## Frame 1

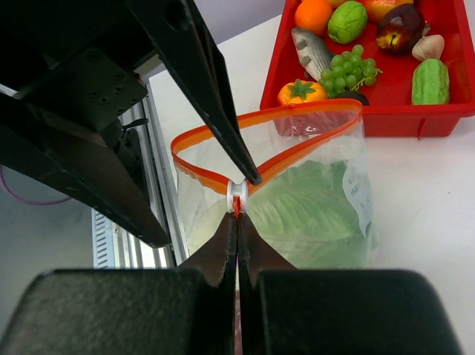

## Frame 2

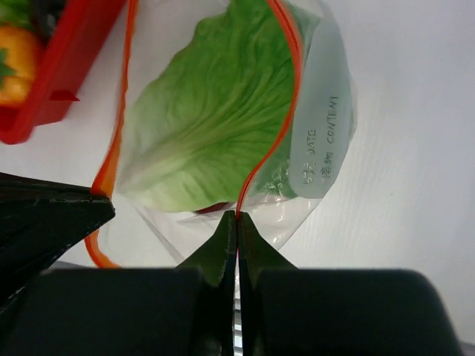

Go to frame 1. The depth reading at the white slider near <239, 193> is 14.6 centimetres.
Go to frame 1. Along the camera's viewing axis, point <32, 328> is 3.0 centimetres out.
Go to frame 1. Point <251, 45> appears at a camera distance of 67.2 centimetres.
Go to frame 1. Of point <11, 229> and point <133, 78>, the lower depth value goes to point <133, 78>.
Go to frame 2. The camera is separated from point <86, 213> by 14.2 centimetres.
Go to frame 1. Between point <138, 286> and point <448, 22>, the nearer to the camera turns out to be point <138, 286>.
